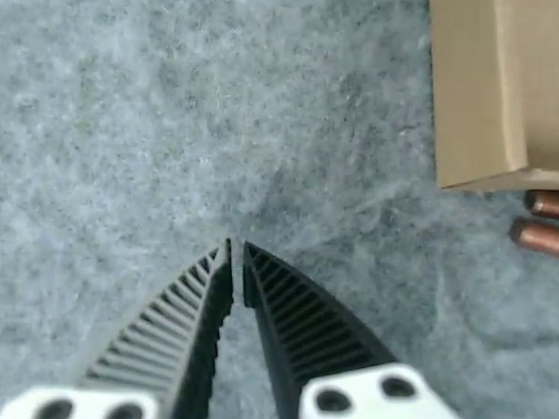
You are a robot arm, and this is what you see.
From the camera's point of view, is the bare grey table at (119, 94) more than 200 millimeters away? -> no
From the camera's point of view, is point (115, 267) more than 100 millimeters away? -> yes
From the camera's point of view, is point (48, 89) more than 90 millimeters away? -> yes
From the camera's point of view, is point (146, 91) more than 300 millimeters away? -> no
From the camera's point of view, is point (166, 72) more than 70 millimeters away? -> yes
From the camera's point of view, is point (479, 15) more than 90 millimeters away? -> yes
